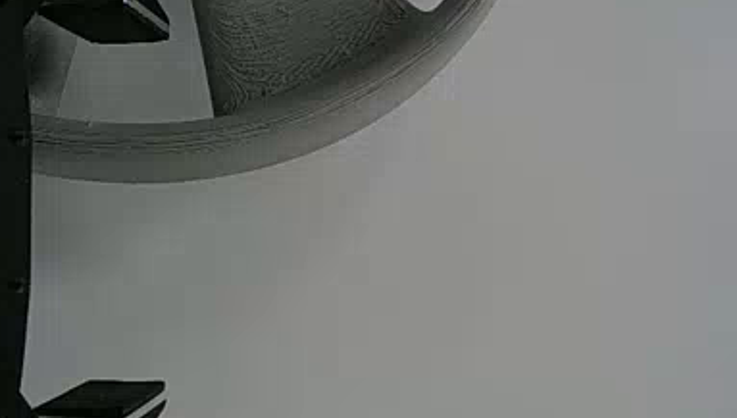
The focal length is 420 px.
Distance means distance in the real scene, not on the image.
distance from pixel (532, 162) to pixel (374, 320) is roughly 4.9 in
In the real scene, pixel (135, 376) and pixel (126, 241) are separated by 2.7 in, point to point.
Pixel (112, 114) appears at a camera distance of 8.5 in.
